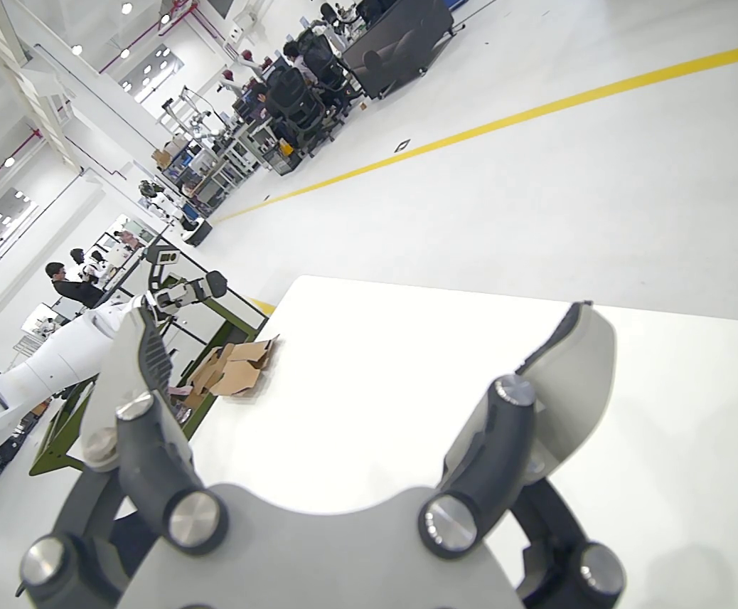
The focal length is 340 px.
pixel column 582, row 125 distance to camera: 57.9 in
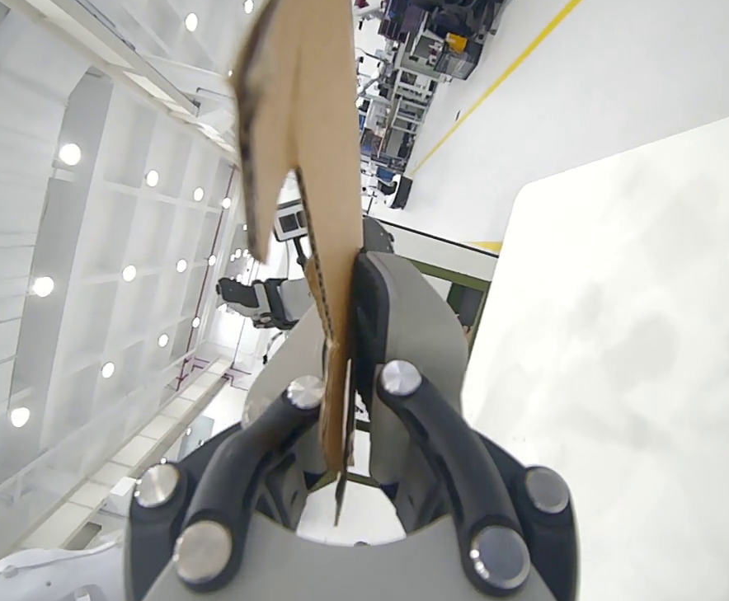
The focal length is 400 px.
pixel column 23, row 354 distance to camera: 180.8 in
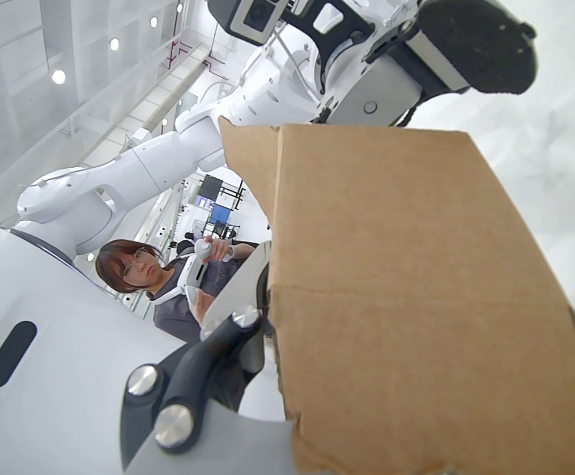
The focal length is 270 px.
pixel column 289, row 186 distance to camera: 3.4 in
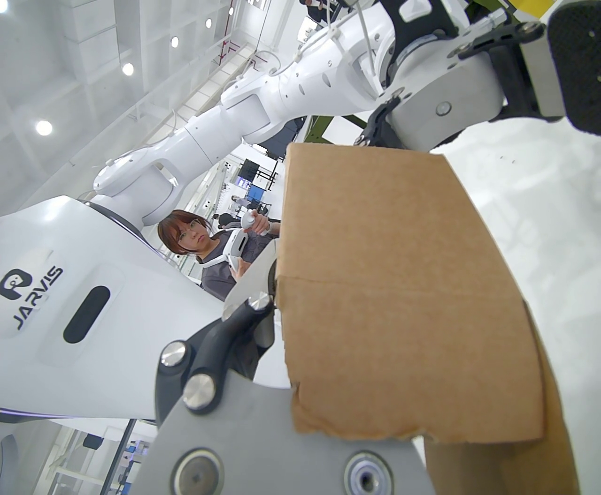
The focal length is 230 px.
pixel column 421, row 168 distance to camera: 3.9 in
